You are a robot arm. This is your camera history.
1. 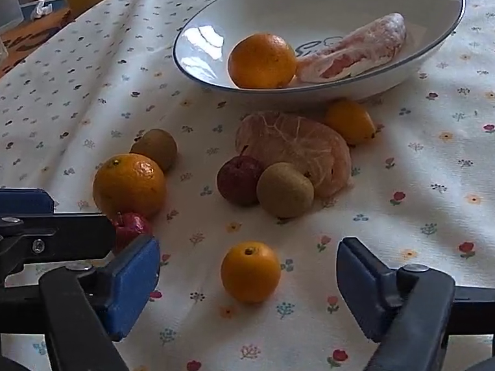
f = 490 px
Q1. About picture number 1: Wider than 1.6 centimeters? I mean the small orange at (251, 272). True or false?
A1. true

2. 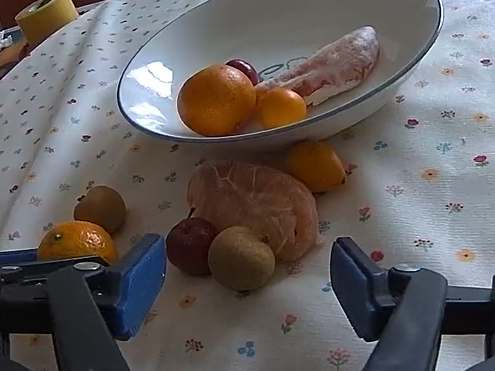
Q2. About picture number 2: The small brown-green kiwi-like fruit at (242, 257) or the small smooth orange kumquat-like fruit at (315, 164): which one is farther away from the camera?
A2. The small smooth orange kumquat-like fruit is further away.

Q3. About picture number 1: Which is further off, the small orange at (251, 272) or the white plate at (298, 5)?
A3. I think the white plate.

